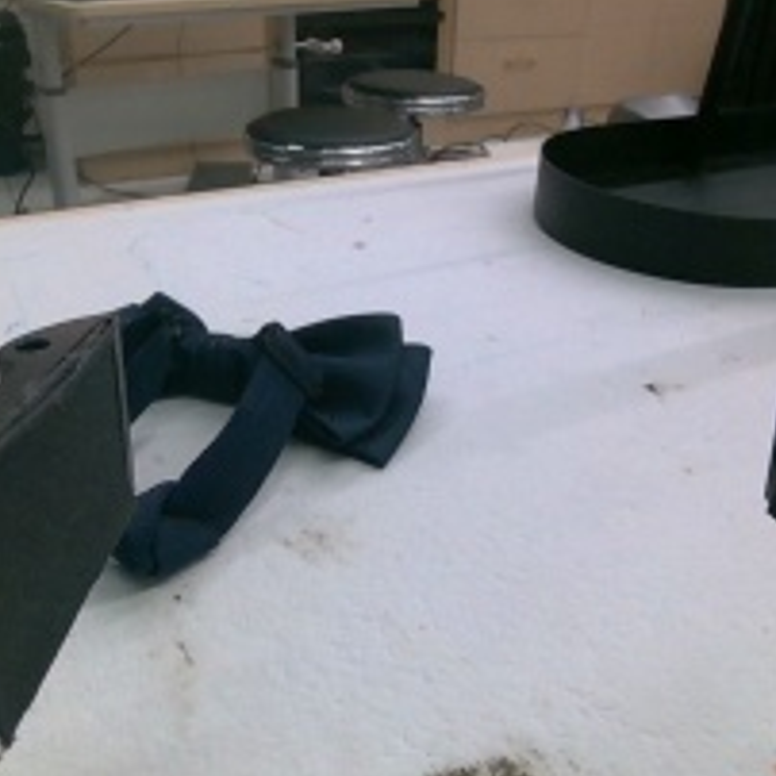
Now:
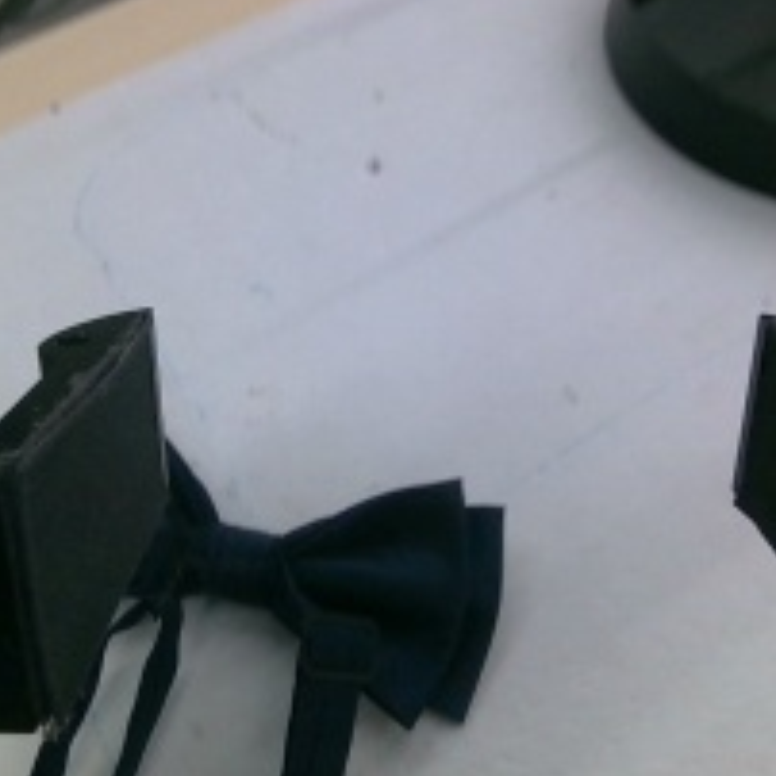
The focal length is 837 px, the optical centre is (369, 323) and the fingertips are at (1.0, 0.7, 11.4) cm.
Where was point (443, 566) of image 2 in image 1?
[378, 359]
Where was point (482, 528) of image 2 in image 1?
[412, 356]
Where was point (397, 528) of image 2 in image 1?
[344, 343]
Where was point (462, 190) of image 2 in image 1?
[422, 257]
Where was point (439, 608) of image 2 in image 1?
[372, 384]
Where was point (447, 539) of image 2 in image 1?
[383, 347]
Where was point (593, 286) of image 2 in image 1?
[514, 298]
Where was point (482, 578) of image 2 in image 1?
[407, 378]
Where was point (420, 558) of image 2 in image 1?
[360, 355]
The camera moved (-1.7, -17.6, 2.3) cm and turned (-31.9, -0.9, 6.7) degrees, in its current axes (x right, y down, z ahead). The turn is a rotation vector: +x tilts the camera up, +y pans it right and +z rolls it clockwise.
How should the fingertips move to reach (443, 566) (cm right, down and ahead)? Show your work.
Match in image 1: (378, 359)
Lens distortion: small
With the camera's turn undone = (378, 359) rotated by (31.9, 0.9, -6.7) degrees = (368, -151)
Parallax in y = -151 - 566 = -717 px
Pixels from centre = -151 - 323 = -474 px
Depth = (focal length * move down - pixels from centre * move ahead) / parallax = (837 * (-17.6) - (-474) * 2.3) / (-717) = (-14731.2 - (-1090.2)) / (-717) = -13641 / (-717) = 19.0 cm
Right of the camera = (x - centre x) * depth / focal length = (443 - 369) * 19.0 / 837 = 1.7 cm
Down from the camera = (y - centre y) * depth / focal length = (566 - 323) * 19.0 / 837 = 5.5 cm
From the fingertips = (right, down, depth) - fingertips = (1.7, 5.5, 19.0) - (1.0, 0.7, 11.4) = (0.7, 4.8, 7.6) cm
Is that point where the fingertips would close? no
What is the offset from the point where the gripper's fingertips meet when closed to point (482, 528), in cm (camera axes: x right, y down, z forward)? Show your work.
Match in image 1: (412, 356)
Lens distortion: small
With the camera's turn undone = (412, 356) rotated by (31.9, 0.9, -6.7) degrees = (406, -160)
Parallax in y = -160 - 528 = -688 px
Pixels from centre = -160 - 323 = -483 px
Depth = (focal length * move down - pixels from centre * move ahead) / parallax = (837 * (-17.6) - (-483) * 2.3) / (-688) = (-14731.2 - (-1110.9)) / (-688) = -13620.3 / (-688) = 19.8 cm
Right of the camera = (x - centre x) * depth / focal length = (482 - 369) * 19.8 / 837 = 2.7 cm
Down from the camera = (y - centre y) * depth / focal length = (528 - 323) * 19.8 / 837 = 4.8 cm
From the fingertips = (right, down, depth) - fingertips = (2.7, 4.8, 19.8) - (1.0, 0.7, 11.4) = (1.7, 4.1, 8.4) cm
Is that point where the fingertips would close? no
